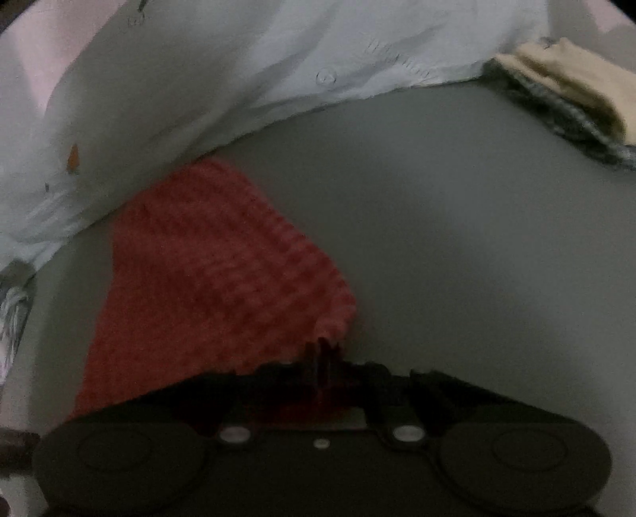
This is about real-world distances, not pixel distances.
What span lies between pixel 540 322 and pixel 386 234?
131 millimetres

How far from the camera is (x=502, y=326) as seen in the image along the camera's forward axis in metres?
0.15

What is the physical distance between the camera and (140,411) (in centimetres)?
5.7

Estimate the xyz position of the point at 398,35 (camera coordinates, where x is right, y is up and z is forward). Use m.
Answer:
(0.099, 0.325, 0.298)

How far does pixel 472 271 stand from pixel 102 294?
42.6 cm

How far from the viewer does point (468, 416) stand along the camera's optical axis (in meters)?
0.06

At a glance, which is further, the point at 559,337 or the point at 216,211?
the point at 216,211

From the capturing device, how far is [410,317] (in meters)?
0.18

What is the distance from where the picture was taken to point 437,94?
346 millimetres

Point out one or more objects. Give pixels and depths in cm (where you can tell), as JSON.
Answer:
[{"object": "grey table", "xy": [457, 246], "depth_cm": 19.8}, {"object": "pale blue buttoned shirt", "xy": [206, 79], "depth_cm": 32.1}, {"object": "red checked cloth", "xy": [214, 270]}]

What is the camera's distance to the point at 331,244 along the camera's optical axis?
23.6cm

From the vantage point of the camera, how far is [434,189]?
0.24 m

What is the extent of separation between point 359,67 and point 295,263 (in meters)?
0.33

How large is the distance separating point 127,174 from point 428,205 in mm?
478

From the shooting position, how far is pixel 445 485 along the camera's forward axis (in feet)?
0.13

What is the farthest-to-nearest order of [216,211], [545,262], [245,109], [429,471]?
[245,109] → [216,211] → [545,262] → [429,471]

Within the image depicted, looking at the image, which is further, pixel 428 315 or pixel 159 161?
pixel 159 161

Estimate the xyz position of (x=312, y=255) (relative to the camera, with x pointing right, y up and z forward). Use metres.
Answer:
(-0.010, 0.012, 0.205)
